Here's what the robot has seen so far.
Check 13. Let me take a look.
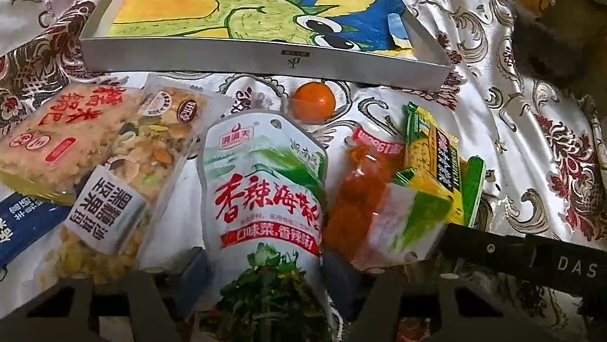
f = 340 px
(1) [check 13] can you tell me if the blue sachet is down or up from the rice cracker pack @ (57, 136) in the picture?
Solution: down
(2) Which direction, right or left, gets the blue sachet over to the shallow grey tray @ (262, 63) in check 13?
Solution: right
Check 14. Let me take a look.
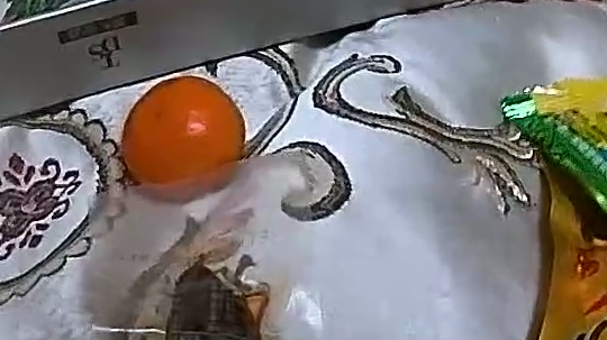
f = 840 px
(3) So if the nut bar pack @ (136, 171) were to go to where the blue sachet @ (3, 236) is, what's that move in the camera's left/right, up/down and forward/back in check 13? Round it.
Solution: left by 7 cm, then down by 3 cm, then back by 2 cm
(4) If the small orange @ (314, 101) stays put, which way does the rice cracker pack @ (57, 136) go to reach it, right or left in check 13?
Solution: right
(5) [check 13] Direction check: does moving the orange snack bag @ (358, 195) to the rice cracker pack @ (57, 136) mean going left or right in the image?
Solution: left
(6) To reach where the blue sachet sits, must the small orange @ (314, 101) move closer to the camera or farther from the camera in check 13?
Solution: closer
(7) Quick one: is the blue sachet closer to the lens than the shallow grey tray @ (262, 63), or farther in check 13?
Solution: closer
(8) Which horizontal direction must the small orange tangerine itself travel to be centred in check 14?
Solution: right
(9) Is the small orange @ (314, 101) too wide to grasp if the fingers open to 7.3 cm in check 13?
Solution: no
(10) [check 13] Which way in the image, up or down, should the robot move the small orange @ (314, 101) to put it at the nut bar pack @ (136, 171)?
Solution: down
